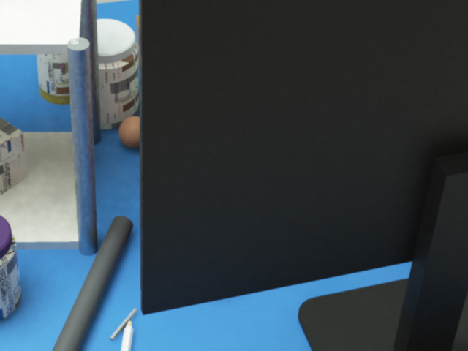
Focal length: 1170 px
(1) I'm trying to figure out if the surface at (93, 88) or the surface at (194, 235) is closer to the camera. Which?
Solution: the surface at (194, 235)
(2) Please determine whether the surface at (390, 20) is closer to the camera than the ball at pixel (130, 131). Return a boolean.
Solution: true
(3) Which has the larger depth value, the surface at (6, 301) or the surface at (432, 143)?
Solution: the surface at (6, 301)
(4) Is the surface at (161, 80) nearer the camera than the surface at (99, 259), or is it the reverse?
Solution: the surface at (161, 80)
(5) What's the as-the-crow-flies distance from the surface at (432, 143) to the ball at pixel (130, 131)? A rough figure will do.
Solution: around 501 millimetres
